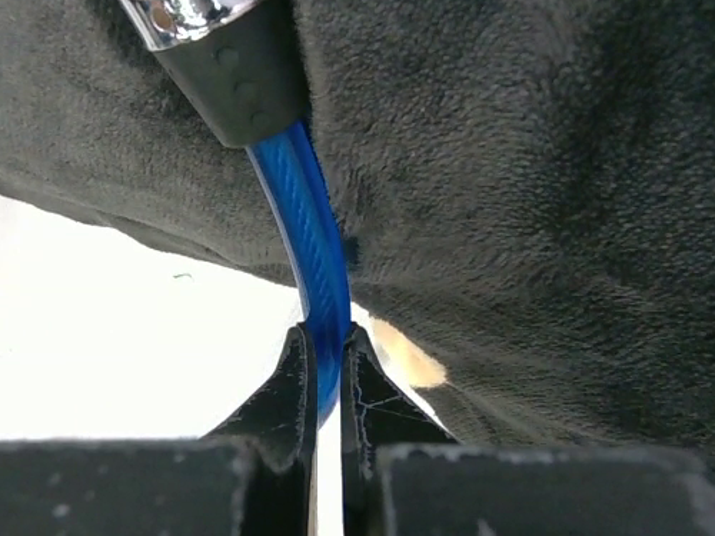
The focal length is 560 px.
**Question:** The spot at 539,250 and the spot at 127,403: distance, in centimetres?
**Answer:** 22.7 centimetres

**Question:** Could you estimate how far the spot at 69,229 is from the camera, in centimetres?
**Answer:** 25.6 centimetres

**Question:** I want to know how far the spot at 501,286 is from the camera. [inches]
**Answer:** 4.7 inches

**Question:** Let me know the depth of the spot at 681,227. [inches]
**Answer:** 3.6 inches

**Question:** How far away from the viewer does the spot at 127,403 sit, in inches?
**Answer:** 10.5 inches

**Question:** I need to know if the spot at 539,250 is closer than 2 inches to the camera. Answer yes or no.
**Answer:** no

